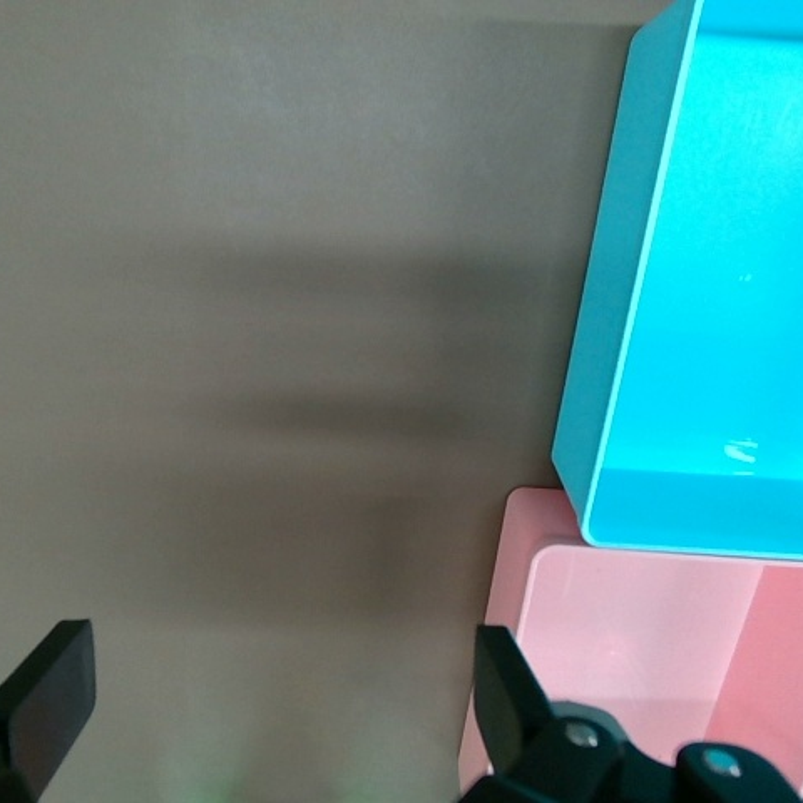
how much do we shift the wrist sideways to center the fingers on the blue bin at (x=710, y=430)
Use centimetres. right 29.8 cm
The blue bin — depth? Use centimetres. 48.6 cm
